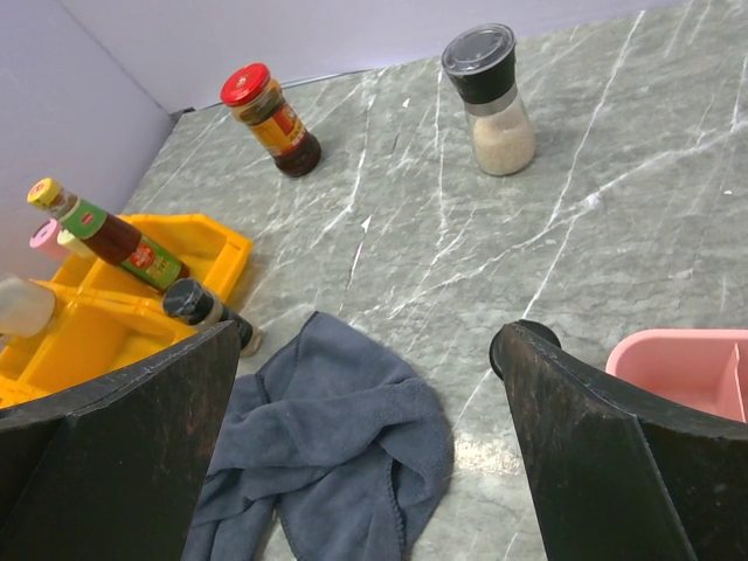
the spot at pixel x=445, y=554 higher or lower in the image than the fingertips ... lower
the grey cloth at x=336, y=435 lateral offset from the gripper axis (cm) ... left: 3.3
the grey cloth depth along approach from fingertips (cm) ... 5.8
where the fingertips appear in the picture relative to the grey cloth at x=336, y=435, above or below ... above
